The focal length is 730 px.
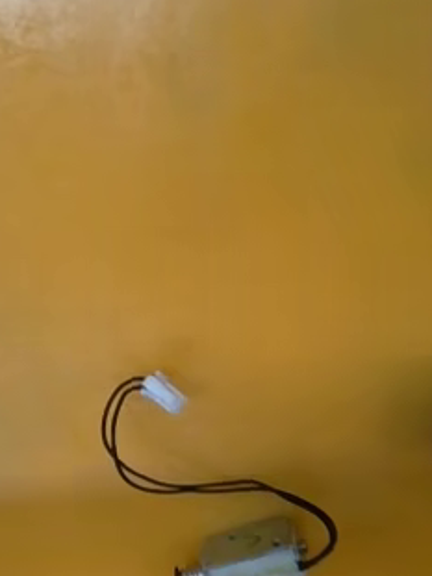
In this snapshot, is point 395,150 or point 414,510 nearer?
point 395,150

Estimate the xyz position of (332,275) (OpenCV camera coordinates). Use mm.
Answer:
(22, -2, 136)

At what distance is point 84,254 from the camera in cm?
13.7

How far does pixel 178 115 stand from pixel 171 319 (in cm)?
3.8

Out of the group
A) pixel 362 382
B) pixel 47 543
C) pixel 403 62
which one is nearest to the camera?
pixel 403 62

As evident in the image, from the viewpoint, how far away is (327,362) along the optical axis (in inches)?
5.62

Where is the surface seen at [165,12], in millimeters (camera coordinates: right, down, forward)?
(-8, -45, 121)

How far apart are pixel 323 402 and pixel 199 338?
0.03 metres

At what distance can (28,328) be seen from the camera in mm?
144

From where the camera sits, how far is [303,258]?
0.14 meters

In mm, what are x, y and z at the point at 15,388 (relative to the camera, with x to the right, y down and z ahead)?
(-40, 20, 149)

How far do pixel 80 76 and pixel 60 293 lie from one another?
40 mm

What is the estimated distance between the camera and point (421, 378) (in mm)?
143

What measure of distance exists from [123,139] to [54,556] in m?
0.10

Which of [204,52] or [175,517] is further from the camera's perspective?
[175,517]

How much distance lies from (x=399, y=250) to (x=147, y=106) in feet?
0.17

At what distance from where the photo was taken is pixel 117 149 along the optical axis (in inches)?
5.11

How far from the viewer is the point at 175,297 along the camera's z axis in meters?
0.14

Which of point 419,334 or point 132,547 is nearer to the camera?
point 419,334

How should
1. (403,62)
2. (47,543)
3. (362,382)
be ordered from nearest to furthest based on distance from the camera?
(403,62) → (362,382) → (47,543)

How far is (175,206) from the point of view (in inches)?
5.23

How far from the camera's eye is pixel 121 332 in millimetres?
143

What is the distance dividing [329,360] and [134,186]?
0.05 metres
